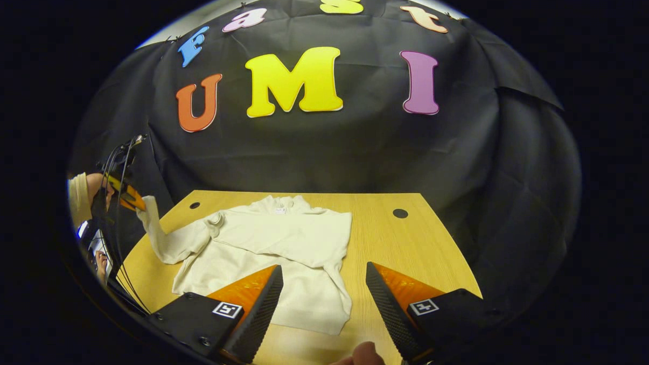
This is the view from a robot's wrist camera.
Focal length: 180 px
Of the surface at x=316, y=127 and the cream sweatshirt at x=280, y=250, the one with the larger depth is the surface at x=316, y=127.
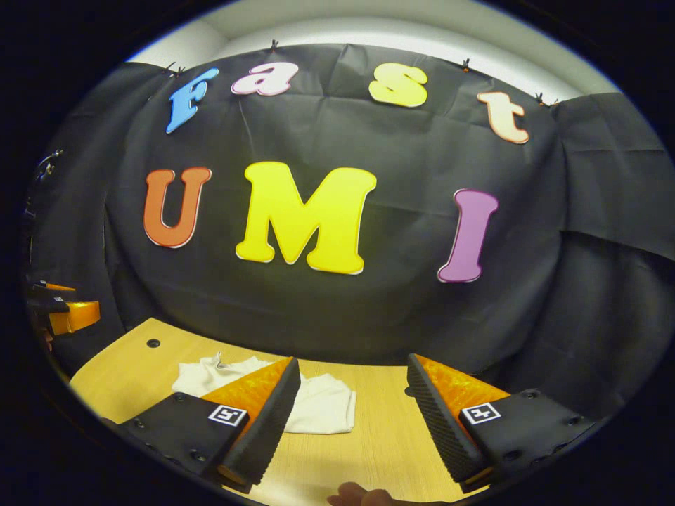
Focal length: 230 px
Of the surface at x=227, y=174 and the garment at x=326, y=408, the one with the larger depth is the surface at x=227, y=174.
